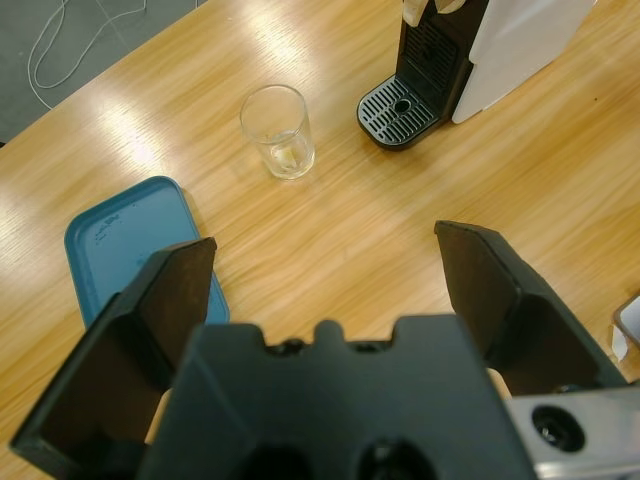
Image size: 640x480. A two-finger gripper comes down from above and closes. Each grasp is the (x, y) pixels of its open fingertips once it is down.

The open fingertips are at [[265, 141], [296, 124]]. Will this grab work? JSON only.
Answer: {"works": false, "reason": "too_narrow"}

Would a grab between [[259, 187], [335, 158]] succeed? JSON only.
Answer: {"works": false, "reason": "misses"}

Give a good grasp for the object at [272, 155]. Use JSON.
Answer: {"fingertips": [[242, 144], [315, 113]]}

